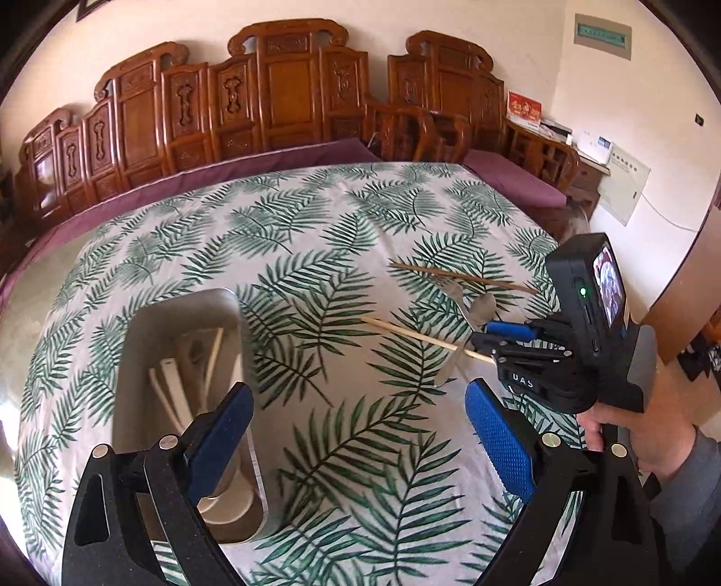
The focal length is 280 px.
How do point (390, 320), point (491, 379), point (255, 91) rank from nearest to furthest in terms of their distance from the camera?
point (491, 379) → point (390, 320) → point (255, 91)

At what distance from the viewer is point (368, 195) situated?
18.74 inches

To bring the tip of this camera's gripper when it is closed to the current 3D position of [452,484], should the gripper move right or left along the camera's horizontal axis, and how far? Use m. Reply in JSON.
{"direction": "right", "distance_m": 0.073}

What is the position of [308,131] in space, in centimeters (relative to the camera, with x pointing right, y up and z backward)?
(-22.4, 76.1, -101.5)

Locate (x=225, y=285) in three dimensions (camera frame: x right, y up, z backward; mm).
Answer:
(-164, 27, -309)

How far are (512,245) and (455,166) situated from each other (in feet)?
1.231

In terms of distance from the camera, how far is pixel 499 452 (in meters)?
0.079

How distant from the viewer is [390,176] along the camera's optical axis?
546mm

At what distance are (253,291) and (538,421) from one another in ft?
1.100

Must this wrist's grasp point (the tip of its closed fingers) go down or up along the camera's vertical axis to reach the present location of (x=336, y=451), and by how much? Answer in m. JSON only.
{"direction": "down", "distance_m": 0.078}

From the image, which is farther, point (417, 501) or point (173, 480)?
point (417, 501)

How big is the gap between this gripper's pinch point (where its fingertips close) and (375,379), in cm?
11.4

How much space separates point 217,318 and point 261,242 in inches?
6.18

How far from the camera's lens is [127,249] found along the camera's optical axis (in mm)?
360

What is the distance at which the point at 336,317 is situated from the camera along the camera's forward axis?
0.937 ft

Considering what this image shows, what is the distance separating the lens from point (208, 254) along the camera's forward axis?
1.138 ft

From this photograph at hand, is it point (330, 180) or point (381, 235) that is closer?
point (381, 235)

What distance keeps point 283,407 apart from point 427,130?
75.1cm

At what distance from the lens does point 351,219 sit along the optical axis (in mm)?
416

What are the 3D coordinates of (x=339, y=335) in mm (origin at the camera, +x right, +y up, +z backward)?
(-20, -28, -270)

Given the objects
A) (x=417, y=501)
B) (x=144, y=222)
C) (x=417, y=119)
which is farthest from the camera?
(x=417, y=119)

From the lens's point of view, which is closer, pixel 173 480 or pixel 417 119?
pixel 173 480

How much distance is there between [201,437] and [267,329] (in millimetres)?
203

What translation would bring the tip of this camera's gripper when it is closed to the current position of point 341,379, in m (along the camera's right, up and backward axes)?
(-0.016, -0.029, -0.108)

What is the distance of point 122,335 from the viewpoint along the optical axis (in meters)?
0.246

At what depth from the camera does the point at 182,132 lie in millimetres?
832

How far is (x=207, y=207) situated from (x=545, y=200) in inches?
44.99
